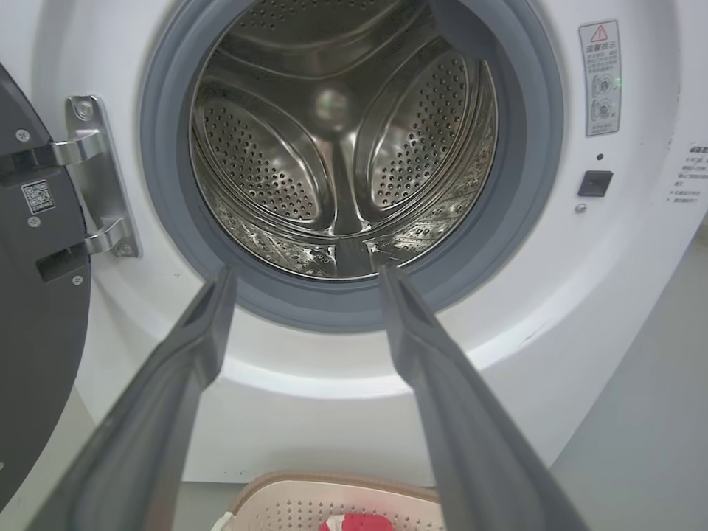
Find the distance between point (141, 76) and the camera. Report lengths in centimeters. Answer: ~24.8 centimeters.
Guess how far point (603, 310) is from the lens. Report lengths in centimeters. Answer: ~37.2 centimeters.
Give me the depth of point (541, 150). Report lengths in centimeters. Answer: ~30.1 centimeters.
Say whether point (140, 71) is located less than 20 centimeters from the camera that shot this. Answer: No.
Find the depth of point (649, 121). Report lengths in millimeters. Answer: ~290 millimeters.
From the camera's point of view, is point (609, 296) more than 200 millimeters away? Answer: Yes.
